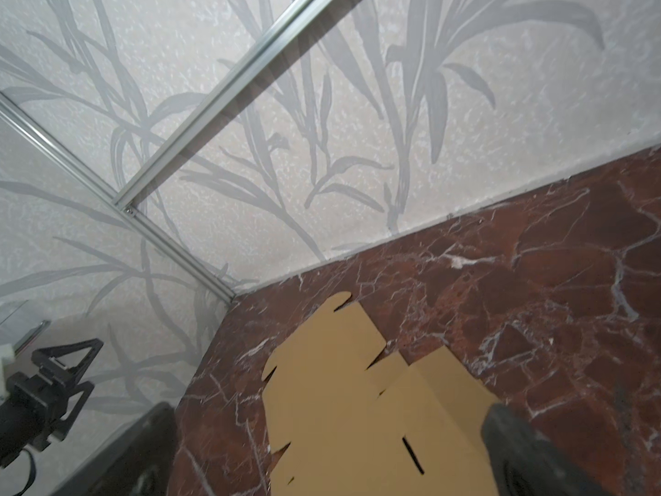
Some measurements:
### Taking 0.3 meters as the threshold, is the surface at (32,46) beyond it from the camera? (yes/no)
Yes

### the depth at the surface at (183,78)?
0.54 meters

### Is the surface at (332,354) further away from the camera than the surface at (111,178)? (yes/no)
No

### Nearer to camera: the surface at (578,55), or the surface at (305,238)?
The surface at (578,55)

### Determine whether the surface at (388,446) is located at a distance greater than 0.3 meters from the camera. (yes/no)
Yes

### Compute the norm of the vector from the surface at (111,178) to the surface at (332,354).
0.69 meters

